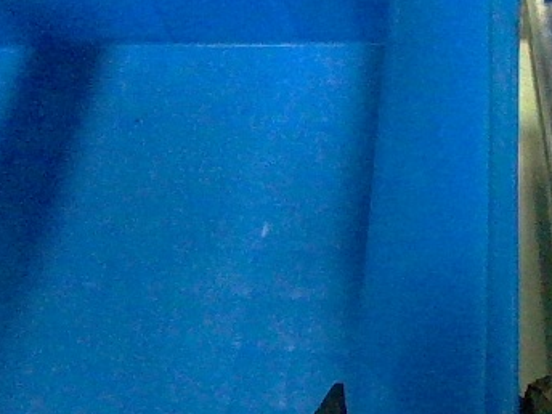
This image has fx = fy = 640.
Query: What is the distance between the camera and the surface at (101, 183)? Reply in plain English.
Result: The camera is separated from the surface at (101, 183) by 29.9 centimeters.
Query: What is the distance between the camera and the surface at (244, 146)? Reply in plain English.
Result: The camera is separated from the surface at (244, 146) by 29.1 centimeters.
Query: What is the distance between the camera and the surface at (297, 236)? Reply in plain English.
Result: The camera is separated from the surface at (297, 236) by 26.4 centimeters.
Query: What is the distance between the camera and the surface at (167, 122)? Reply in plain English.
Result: The camera is separated from the surface at (167, 122) by 30.7 centimeters.
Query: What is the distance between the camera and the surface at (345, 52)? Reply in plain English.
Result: The camera is separated from the surface at (345, 52) by 30.6 centimeters.
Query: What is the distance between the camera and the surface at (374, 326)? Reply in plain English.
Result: The camera is separated from the surface at (374, 326) by 8.5 centimeters.
